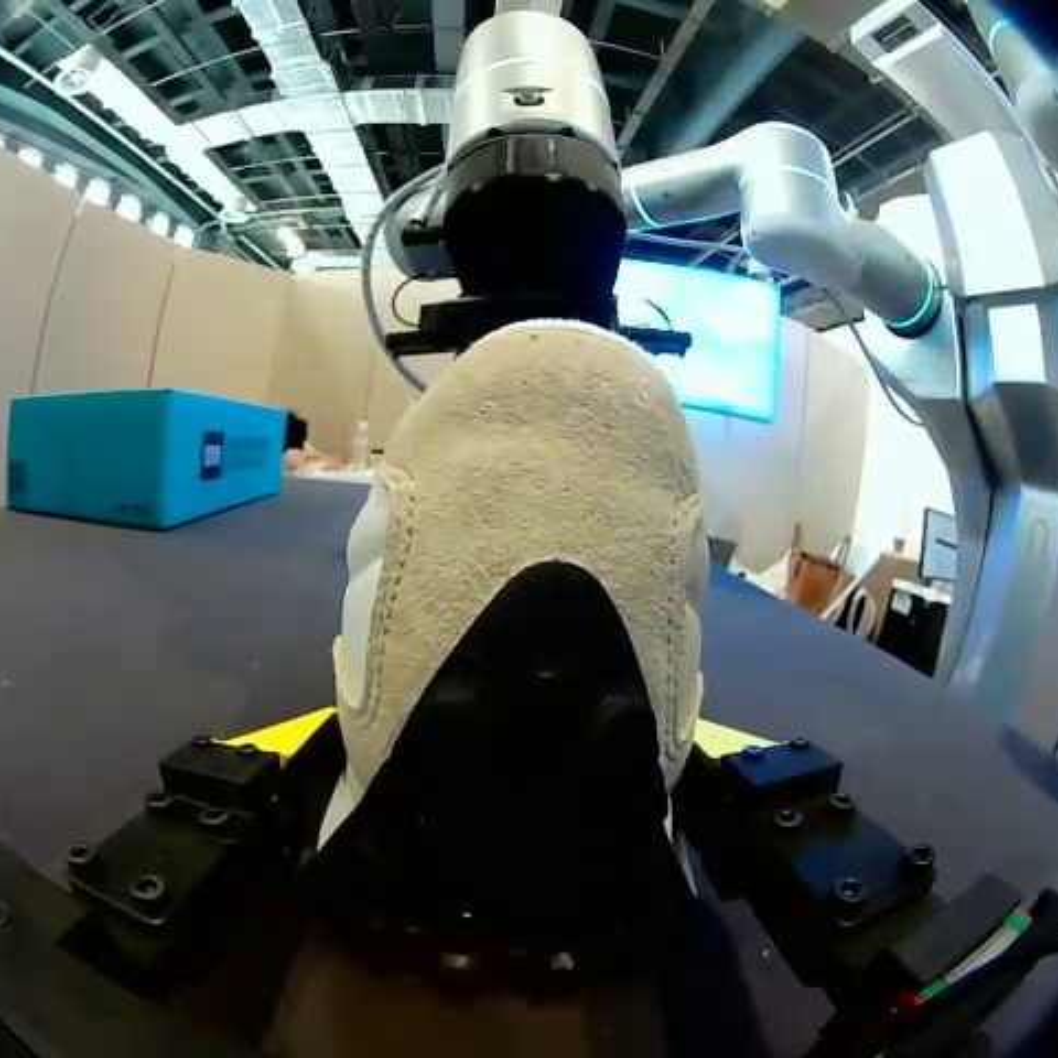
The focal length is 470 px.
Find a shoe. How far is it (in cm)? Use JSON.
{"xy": [530, 508], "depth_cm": 8.0}
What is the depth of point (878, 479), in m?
2.249
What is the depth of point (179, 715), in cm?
13.4
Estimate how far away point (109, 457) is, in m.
0.343
